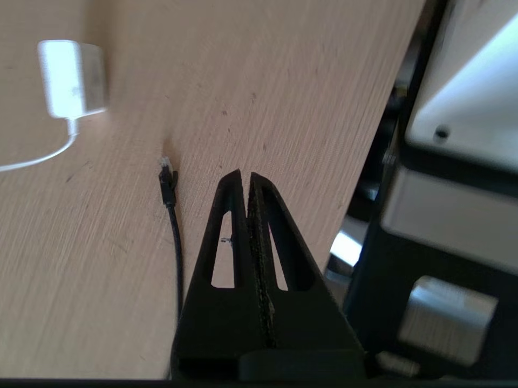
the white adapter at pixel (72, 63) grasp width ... 5.4 cm.
